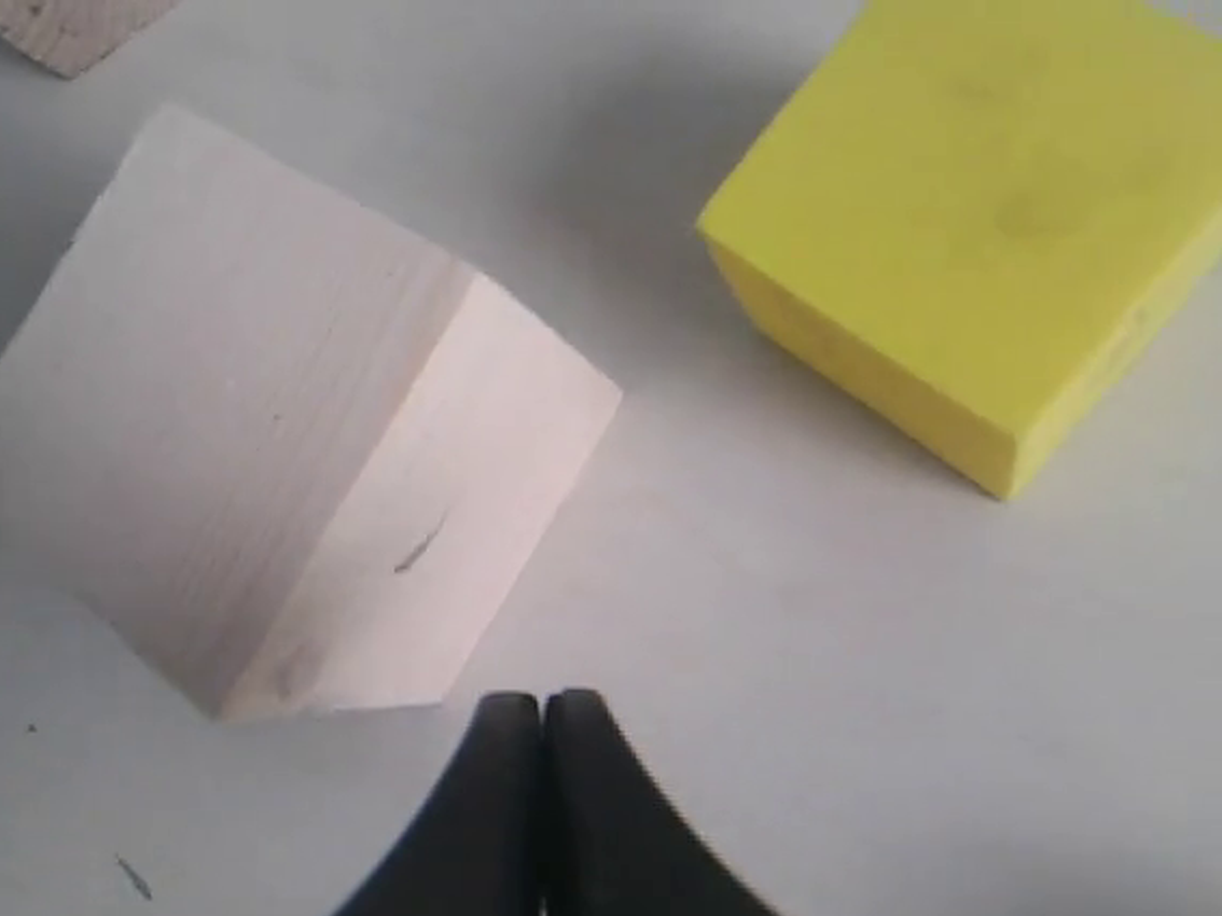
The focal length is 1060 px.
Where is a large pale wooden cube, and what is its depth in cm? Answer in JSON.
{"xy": [285, 436], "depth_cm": 17.1}
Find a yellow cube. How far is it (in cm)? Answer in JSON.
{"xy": [975, 214], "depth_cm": 15.4}
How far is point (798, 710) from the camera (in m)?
0.208
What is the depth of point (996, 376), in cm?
14.8
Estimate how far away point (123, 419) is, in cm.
18.3
